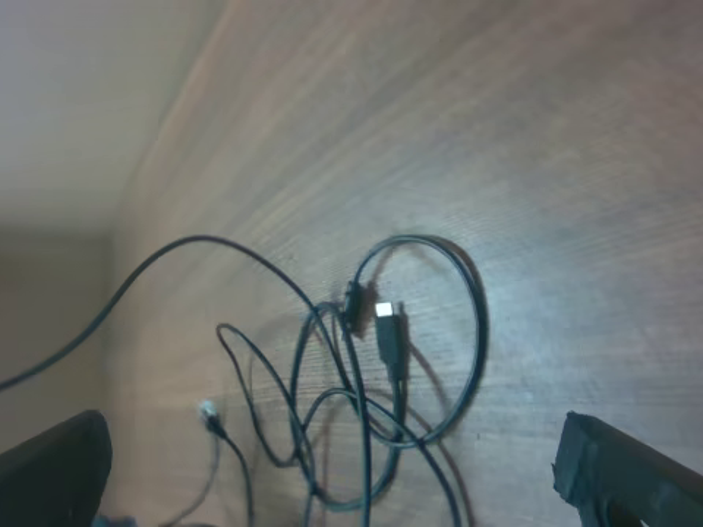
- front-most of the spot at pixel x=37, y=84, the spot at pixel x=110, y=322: spot at pixel x=37, y=84
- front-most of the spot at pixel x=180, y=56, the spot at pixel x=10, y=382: spot at pixel x=180, y=56
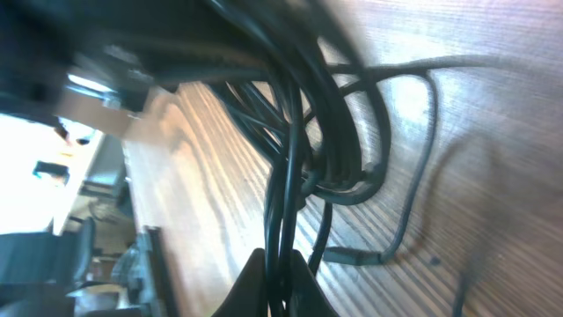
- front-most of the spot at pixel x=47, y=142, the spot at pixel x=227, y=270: spot at pixel x=227, y=270
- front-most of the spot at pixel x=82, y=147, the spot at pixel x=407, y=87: spot at pixel x=407, y=87
